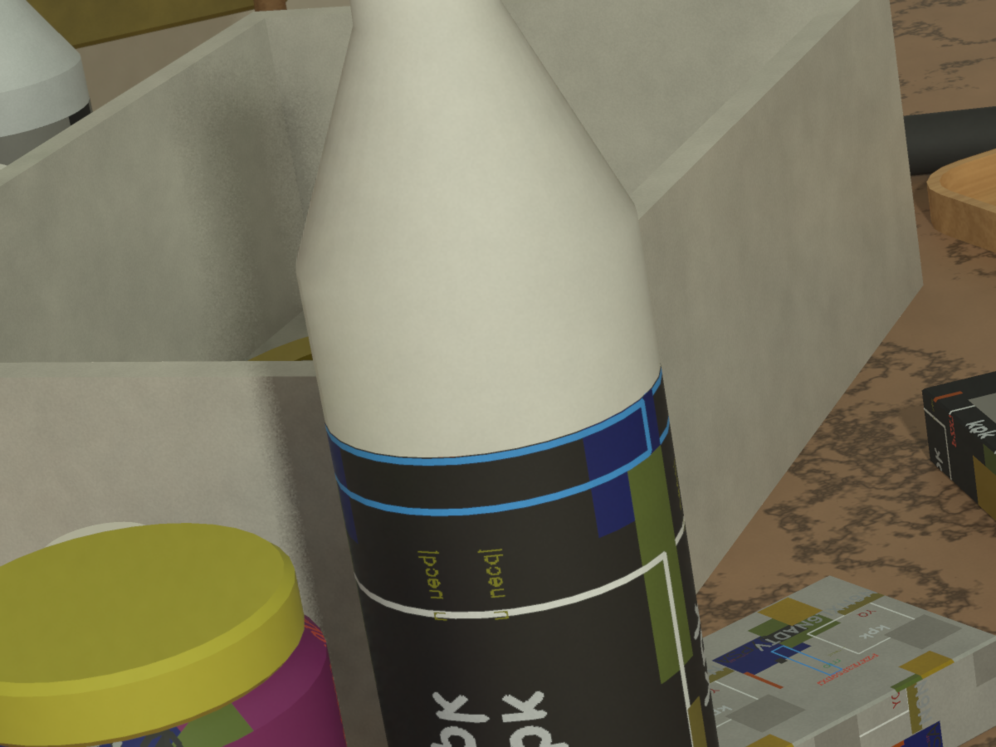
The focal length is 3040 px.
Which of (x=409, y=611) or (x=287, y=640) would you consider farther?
(x=409, y=611)

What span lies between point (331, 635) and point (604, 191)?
21.7cm

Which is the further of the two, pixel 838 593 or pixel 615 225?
pixel 838 593

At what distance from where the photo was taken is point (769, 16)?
110.8cm

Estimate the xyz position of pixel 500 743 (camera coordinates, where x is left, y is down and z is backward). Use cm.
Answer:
(0.0, 8.1, -66.9)

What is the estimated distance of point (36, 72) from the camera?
1.160 metres

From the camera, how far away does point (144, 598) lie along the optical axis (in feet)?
2.081

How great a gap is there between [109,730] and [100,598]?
42 mm

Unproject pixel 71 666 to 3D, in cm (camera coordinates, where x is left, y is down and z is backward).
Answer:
(8.5, 5.9, -60.8)

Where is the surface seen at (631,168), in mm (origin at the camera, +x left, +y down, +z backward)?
(-51, -78, -1153)

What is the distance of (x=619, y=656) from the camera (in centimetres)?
66.7

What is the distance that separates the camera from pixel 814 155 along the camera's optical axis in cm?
102.1

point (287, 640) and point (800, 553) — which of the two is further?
point (800, 553)

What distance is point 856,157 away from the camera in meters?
1.063

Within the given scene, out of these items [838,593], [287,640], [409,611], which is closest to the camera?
[287,640]

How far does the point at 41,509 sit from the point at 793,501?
0.829ft

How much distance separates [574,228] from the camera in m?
0.640

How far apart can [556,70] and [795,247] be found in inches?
7.12

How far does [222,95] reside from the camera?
1159 mm

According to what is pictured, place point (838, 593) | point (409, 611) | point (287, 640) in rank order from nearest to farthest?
point (287, 640), point (409, 611), point (838, 593)

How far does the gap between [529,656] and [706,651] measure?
16.9 cm

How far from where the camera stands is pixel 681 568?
68.1 cm
